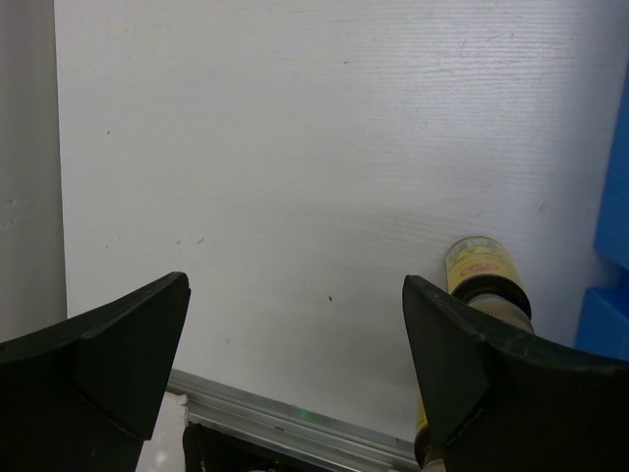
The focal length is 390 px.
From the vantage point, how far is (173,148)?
13.88 inches

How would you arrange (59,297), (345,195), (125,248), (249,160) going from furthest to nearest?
(59,297), (125,248), (249,160), (345,195)

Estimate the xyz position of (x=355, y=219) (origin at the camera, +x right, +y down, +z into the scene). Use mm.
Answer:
(38, -16, 303)

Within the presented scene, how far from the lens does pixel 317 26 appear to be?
289mm

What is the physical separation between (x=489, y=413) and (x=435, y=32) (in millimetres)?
261

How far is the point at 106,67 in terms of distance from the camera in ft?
1.198

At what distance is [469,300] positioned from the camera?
0.173m

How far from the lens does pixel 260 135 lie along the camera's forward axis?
12.59 inches

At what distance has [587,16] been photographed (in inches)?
9.13

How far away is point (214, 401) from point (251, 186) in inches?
8.70

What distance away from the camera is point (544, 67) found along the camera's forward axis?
243 millimetres

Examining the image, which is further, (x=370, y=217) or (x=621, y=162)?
(x=370, y=217)

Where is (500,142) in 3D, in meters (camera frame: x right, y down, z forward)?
(0.131, -0.066, 0.259)

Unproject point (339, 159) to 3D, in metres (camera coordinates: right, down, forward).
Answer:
(0.025, -0.062, 0.300)

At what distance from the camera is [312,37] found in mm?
292

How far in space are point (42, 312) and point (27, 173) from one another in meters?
0.169

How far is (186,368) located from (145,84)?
277 millimetres

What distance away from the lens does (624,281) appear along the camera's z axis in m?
0.241

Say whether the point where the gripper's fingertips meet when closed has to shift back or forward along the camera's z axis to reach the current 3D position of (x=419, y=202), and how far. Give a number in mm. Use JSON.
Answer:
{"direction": "forward", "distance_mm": 135}

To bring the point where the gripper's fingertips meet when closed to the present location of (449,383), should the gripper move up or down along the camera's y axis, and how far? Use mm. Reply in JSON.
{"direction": "down", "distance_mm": 20}

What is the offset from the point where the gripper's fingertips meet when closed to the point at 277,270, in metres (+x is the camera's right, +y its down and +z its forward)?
(-0.020, 0.010, 0.185)

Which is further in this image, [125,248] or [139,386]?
[125,248]

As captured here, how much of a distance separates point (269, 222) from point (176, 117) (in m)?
0.130

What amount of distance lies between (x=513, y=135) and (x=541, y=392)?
240 mm

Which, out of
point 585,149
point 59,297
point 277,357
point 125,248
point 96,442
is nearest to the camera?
point 96,442

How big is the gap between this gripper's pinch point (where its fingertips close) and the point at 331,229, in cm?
16.6

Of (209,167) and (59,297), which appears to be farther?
(59,297)
